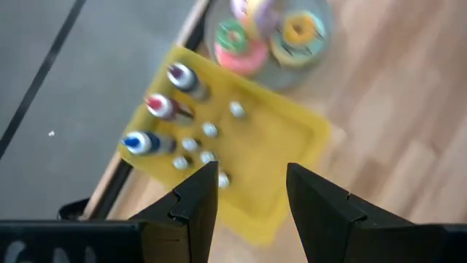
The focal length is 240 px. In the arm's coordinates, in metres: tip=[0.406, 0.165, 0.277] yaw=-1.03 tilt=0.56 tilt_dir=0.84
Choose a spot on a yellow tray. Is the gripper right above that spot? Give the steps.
Yellow tray: pixel (284, 142)
Spot straight below the gripper: (274, 176)
Error right in the image ≈ 0.016 m
Error up in the image ≈ 0.051 m
Image right, in the arm's axes = (cos(yaw), sin(yaw)) = (cos(-1.03), sin(-1.03)) = (0.515, -0.857)
Image up, in the arm's axes = (-sin(yaw), cos(yaw)) = (0.857, 0.515)
Move = error right · image right + error up · image up = 0.016 · (0.515, -0.857) + 0.051 · (0.857, 0.515) = (0.052, 0.013) m
Goal = tip + move = (0.406, 0.165) + (0.052, 0.013) = (0.458, 0.178) m
Length of the move = √(0.052² + 0.013²) = 0.054 m
Lined up (within 0.02 m)? 0.054 ≥ 0.02, so no
